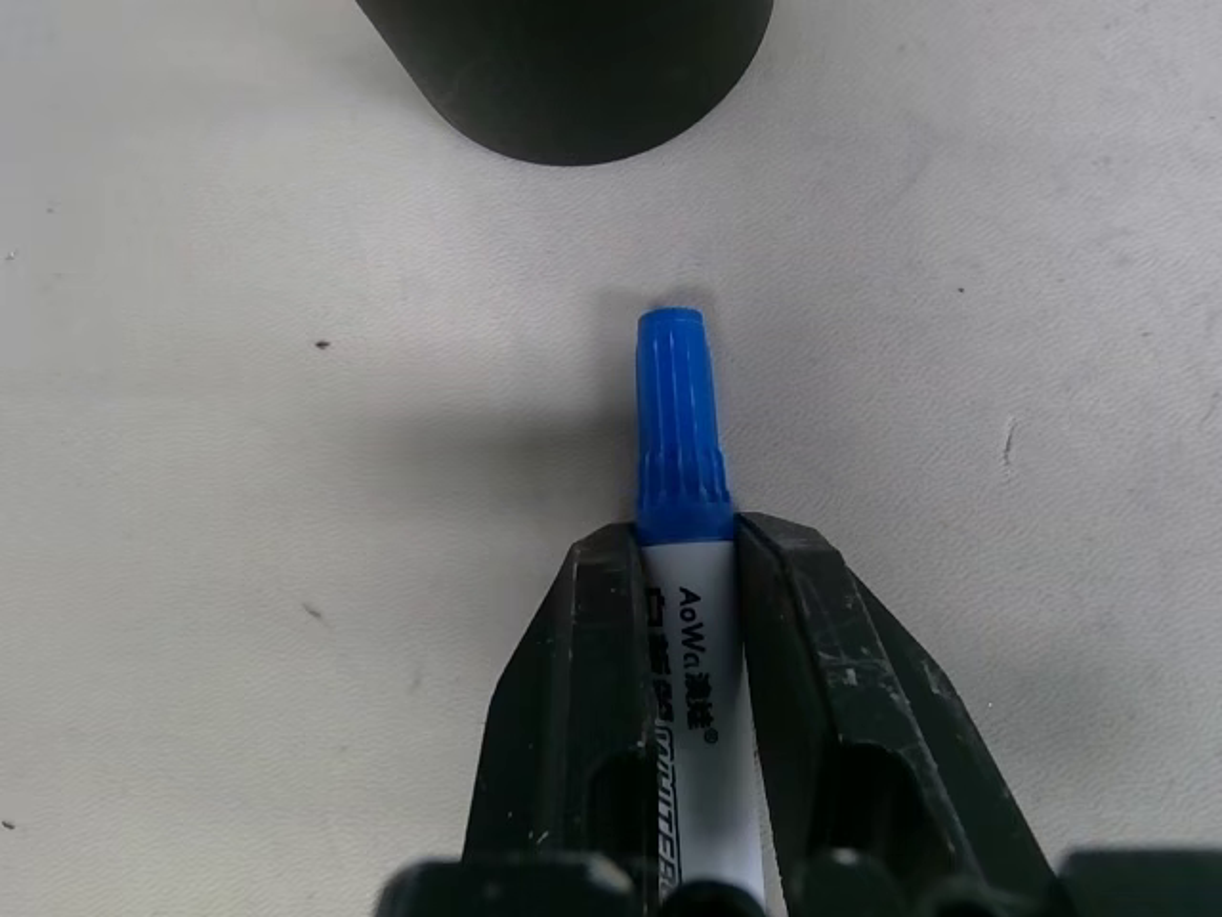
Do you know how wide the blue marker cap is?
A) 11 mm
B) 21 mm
A) 11 mm
